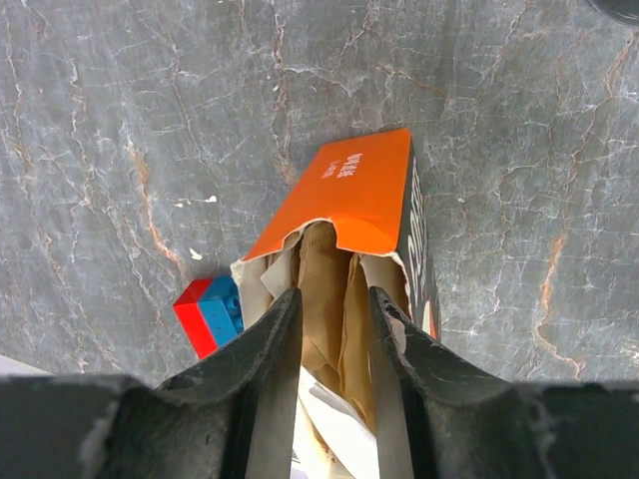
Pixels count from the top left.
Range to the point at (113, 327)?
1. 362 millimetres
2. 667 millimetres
1

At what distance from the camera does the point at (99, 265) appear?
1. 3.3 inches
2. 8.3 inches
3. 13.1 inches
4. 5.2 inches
3

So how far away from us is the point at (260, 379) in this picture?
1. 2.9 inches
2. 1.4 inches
1

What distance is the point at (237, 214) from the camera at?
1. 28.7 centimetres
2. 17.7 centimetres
1

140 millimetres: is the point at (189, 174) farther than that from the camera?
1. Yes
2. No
1

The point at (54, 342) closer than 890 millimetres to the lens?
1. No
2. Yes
2

